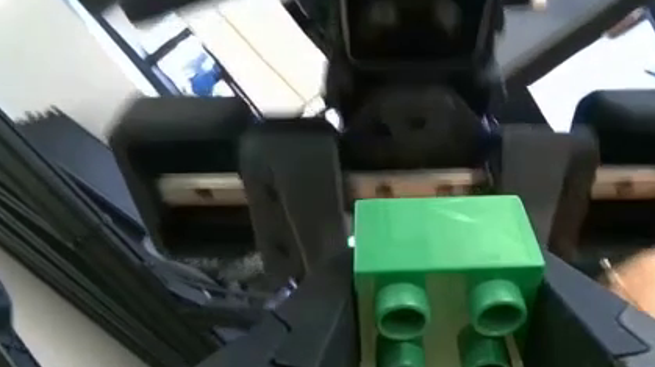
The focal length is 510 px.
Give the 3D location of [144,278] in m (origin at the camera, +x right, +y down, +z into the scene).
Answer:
(-0.189, 0.100, 0.555)

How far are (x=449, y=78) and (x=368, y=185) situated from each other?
1.65 inches

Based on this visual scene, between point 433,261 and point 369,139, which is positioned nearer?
point 433,261

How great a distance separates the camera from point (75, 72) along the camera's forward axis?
3377 millimetres

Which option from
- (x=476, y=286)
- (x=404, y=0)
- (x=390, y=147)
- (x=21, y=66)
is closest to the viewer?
(x=476, y=286)

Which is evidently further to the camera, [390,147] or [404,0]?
[390,147]

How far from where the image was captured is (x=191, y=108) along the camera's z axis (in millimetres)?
164

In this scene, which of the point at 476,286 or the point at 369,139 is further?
the point at 369,139

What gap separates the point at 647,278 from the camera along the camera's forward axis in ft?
1.567

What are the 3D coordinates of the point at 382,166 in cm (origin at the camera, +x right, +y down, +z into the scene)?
(1.8, -0.6, 16.5)

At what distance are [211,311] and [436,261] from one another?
0.517 meters

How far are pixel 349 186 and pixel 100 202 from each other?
301.1cm

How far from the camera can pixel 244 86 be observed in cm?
316.0

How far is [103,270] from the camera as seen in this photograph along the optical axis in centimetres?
55.4

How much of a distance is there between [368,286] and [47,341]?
10.416ft

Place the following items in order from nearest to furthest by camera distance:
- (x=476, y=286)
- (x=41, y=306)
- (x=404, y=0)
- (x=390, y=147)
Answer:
(x=476, y=286) < (x=404, y=0) < (x=390, y=147) < (x=41, y=306)

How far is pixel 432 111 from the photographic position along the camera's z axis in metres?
0.154

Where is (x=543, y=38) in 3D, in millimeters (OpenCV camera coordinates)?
(375, -253, 841)

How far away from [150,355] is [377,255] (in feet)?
10.960

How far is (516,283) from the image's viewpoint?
0.272 feet

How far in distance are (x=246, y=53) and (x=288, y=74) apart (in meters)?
0.275

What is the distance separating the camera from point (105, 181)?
3061 millimetres

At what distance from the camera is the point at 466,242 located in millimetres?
88
